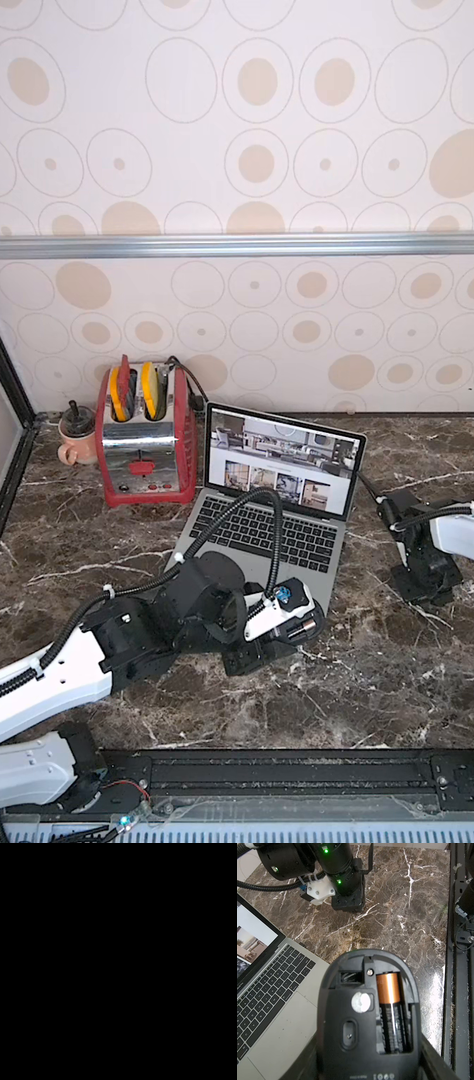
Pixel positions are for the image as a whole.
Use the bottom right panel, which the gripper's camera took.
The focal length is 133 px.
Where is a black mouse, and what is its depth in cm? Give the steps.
Pixel: (360, 1023)
Endpoints: (317, 1014), (420, 1014)
Size in pixels = 420 − 317 = 103 px
Real size ≈ 5.6 cm
Depth = focal length × real size ÷ size in pixels = 133 × 5.6 ÷ 103 = 7.2 cm
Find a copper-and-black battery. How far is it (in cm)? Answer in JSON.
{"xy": [390, 1007], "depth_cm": 7.4}
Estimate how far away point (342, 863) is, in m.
0.21
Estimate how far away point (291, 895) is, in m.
0.43
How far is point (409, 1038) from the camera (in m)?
0.07
